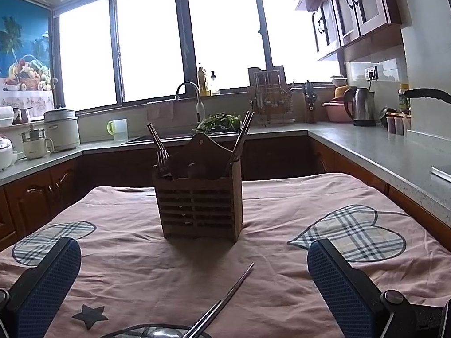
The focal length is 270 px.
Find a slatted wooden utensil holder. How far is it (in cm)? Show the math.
Position in the image: (200, 207)
Edge pixels: (195, 135), (198, 236)
Size in pixels = √((198 − 195)² + (236 − 135)²) = 101 px
Real size ≈ 18.8 cm
Depth = focal length × real size ÷ size in pixels = 270 × 18.8 ÷ 101 = 50.3 cm
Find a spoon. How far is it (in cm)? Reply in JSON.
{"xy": [163, 336], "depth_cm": 24.7}
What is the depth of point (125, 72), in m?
2.371
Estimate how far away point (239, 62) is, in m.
2.158
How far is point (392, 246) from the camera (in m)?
0.319
